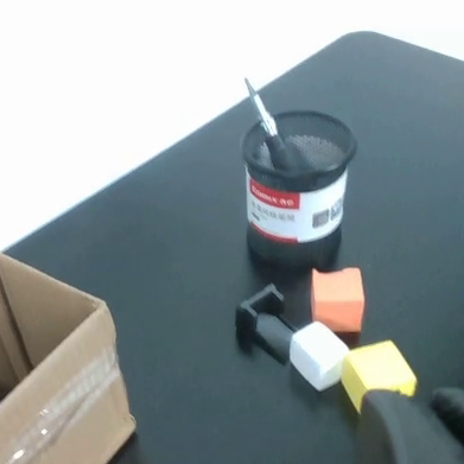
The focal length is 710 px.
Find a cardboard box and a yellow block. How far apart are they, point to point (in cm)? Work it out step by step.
Cardboard box: pixel (10, 331), depth: about 52.0 cm
Yellow block: pixel (374, 367), depth: about 49.5 cm
Gap in the image plane: about 25.6 cm
Depth gap = 52.0 - 49.5 = 2.5 cm
Straight-line distance = sqrt(gap in the image plane^2 + depth gap^2) = sqrt(25.6^2 + 2.5^2) = 25.7 cm
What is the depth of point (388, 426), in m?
0.096
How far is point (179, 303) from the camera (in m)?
0.609
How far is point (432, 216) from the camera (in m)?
0.622
